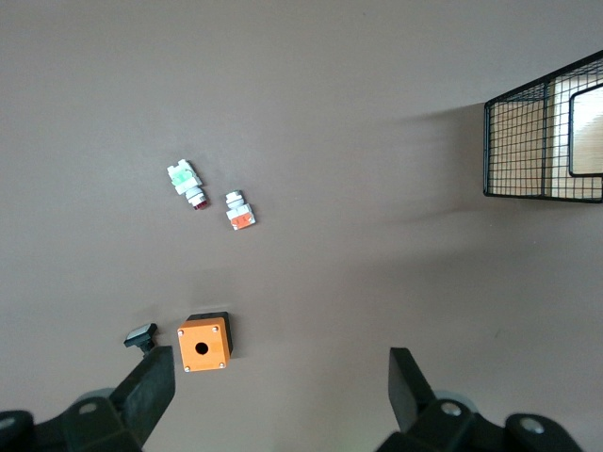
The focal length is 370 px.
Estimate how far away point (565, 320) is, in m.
0.657
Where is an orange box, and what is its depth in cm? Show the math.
Position in the image: (203, 336)
Edges: (202, 314), (208, 369)
Span in the image = √((208 − 202)² + (369 − 314)²) = 55 px
Physical span ≈ 9.1 cm
Distance from the camera = focal length × physical span ÷ span in the image = 370 × 9.1 ÷ 55 = 61.2 cm
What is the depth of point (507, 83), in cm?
60.3
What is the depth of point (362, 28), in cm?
59.3
